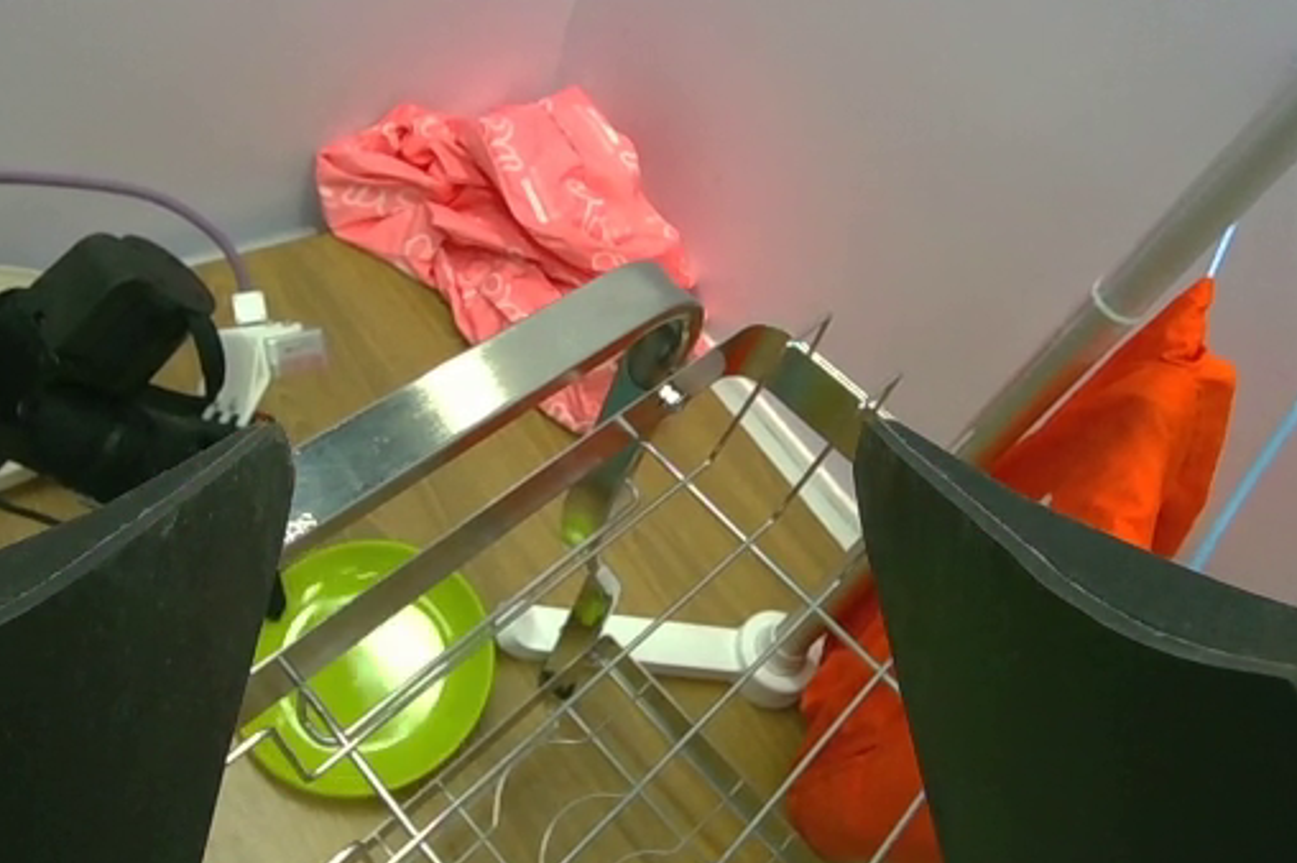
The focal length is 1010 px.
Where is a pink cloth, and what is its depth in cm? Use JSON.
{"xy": [509, 205], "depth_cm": 75.5}
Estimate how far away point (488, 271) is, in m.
0.799
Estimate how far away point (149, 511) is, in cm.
10.7
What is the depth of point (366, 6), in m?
0.765
